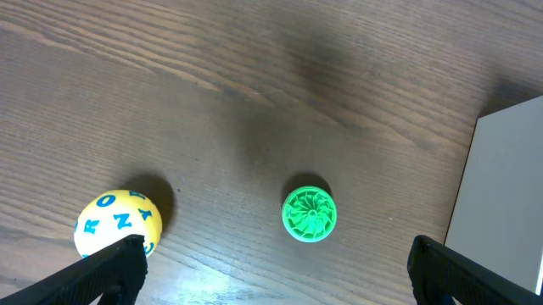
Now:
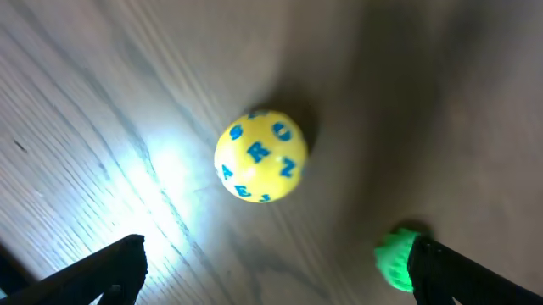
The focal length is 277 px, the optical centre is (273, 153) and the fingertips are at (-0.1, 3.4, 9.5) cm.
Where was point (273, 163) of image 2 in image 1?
[105, 225]
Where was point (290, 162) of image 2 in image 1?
[122, 215]
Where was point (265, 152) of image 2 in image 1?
[95, 223]
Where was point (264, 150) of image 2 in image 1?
[94, 221]
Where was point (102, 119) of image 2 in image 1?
out of view
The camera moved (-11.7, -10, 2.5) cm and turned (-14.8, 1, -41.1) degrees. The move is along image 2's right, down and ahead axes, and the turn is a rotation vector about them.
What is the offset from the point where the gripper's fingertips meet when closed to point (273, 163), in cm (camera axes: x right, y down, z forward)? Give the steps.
Match in image 1: (105, 225)
Lens distortion: small
Without the rotation = (105, 225) rotated by (14.8, -1, 41.1) degrees = (114, 25)
Disparity in x = 114 - 273 = -159 px
Pixels from centre = 114 - 273 = -159 px
Depth = (focal length * move right - pixels from centre * move ahead) / disparity = (277 * (-11.7) - (-159) * 2.5) / (-159) = (-3240.9 - (-397.5)) / (-159) = -2843.4 / (-159) = 17.9 cm
Right of the camera = (x - centre x) * depth / focal length = (273 - 273) * 17.9 / 277 = 0.0 cm
Down from the camera = (y - centre y) * depth / focal length = (163 - 153) * 17.9 / 277 = 0.6 cm
Offset = (right, down, depth) - fingertips = (0.0, 0.6, 17.9) - (-0.1, 3.4, 9.5) = (0.1, -2.8, 8.4) cm
Between the fingers? no
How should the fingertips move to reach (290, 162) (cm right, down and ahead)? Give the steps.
Match in image 1: (122, 215)
Lens distortion: small
Without the rotation = (122, 215) rotated by (14.8, -1, 41.1) degrees = (133, 29)
Disparity in x = 133 - 290 = -157 px
Pixels from centre = 133 - 273 = -140 px
Depth = (focal length * move right - pixels from centre * move ahead) / disparity = (277 * (-11.7) - (-140) * 2.5) / (-157) = (-3240.9 - (-350)) / (-157) = -2890.9 / (-157) = 18.4 cm
Right of the camera = (x - centre x) * depth / focal length = (290 - 273) * 18.4 / 277 = 1.1 cm
Down from the camera = (y - centre y) * depth / focal length = (162 - 153) * 18.4 / 277 = 0.6 cm
Offset = (right, down, depth) - fingertips = (1.1, 0.6, 18.4) - (-0.1, 3.4, 9.5) = (1.2, -2.8, 8.9) cm
Between the fingers? no
